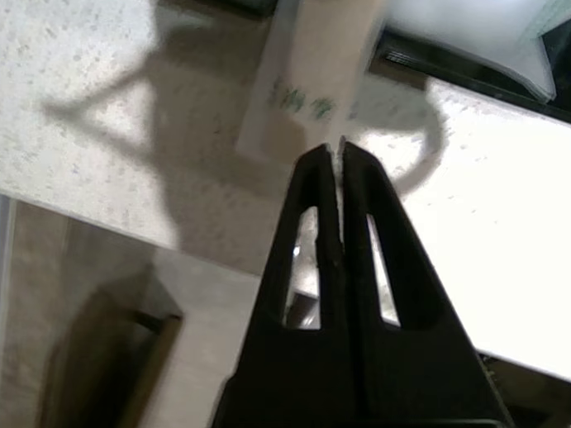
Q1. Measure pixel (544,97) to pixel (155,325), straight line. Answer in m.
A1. Pixel (544,97) and pixel (155,325) are 1.393 metres apart.

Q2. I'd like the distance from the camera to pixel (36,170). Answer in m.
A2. The distance from the camera to pixel (36,170) is 0.280 metres.

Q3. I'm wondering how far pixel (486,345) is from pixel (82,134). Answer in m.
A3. The distance from pixel (82,134) to pixel (486,345) is 0.243 metres.

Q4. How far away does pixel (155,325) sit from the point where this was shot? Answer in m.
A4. From the look of it, pixel (155,325) is 1.461 metres from the camera.

